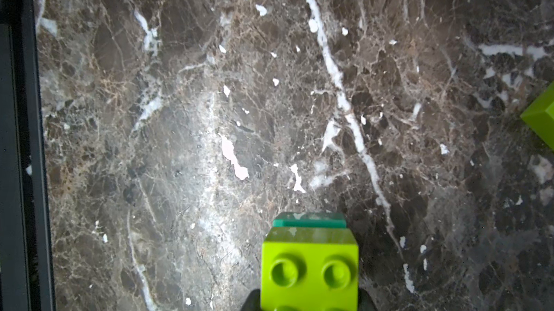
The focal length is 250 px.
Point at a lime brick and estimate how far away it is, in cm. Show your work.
Location: (310, 258)
Edge pixels: (261, 298), (357, 300)
Size in pixels = √((357 - 261)² + (300 - 298)²) = 96 px
True size ≈ 3.0 cm
Distance from the camera = focal length · true size / size in pixels = 250 · 3.0 / 96 = 7.8 cm
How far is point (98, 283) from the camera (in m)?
0.17
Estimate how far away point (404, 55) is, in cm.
15.7
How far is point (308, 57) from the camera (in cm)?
16.1
